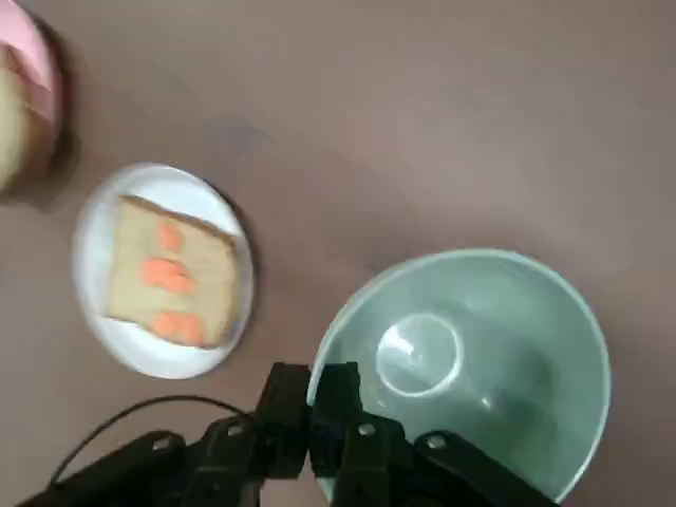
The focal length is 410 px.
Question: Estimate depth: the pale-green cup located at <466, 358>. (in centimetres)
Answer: 18.1 centimeters

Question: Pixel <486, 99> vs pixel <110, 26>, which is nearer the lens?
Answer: pixel <486, 99>

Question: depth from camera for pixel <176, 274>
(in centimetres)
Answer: 34.4 centimeters

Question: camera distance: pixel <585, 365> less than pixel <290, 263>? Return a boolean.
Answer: true

